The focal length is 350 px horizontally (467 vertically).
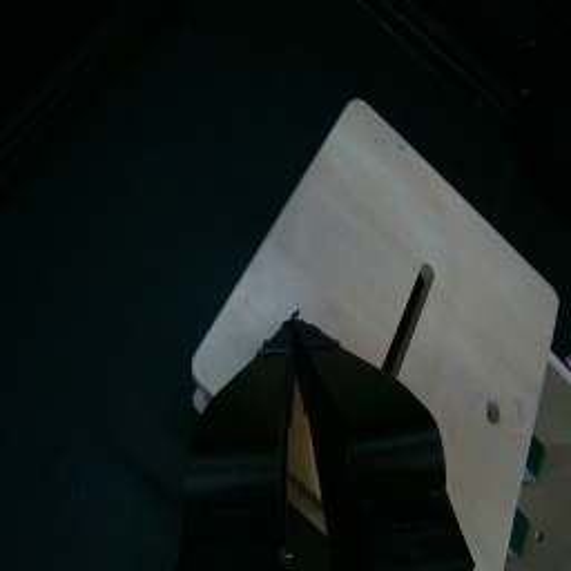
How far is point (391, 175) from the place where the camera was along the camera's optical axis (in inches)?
6.90

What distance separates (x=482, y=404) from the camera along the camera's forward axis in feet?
0.523

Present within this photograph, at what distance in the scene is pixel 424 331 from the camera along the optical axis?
160 mm

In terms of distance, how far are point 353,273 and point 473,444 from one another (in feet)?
0.256

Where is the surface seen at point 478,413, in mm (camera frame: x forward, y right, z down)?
(158, 87, 43)

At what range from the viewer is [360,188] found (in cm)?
16.9

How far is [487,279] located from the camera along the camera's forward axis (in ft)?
0.580

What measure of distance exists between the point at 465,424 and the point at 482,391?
0.054 ft

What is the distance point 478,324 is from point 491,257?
0.031m

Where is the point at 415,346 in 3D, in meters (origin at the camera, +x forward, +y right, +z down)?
(0.157, 0.058, 0.020)

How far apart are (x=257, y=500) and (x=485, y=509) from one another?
0.126 metres

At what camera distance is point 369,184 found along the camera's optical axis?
0.171 metres

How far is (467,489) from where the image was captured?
0.148 meters

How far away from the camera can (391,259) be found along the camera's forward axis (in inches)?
6.46

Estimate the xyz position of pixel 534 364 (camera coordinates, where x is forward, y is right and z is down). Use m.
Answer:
(0.172, 0.123, 0.029)

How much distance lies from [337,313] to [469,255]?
0.078 meters

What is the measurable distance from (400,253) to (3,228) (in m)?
0.248

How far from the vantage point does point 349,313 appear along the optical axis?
15.2 centimetres
